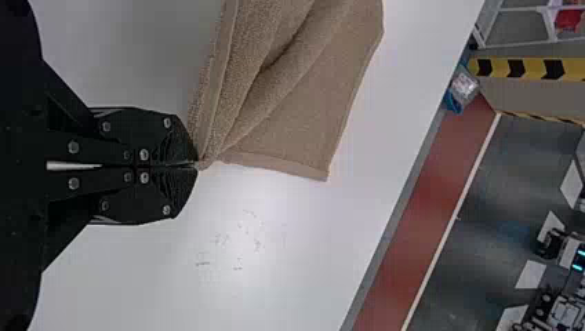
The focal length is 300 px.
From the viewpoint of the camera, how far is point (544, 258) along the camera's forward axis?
18.412 feet

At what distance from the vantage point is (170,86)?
257 millimetres

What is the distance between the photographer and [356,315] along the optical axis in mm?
2166

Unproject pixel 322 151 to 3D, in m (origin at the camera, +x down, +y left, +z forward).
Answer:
(-0.017, -0.031, 0.376)

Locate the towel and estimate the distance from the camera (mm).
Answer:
(297, 97), 331 mm

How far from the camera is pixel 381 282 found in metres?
2.247

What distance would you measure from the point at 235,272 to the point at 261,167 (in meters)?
0.133

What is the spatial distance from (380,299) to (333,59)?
2.372 metres

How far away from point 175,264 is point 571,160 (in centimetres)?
667.1

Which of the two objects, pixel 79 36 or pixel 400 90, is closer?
pixel 79 36

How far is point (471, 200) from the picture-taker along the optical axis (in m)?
2.871

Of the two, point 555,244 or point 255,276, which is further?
point 555,244

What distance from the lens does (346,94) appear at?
373 millimetres

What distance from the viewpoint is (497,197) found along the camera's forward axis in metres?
3.307

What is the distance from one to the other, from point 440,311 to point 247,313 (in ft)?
11.657

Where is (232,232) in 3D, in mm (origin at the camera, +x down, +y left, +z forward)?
(77, 73, 339)

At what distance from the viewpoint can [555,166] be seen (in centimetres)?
448.7

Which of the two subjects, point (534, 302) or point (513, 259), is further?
point (534, 302)
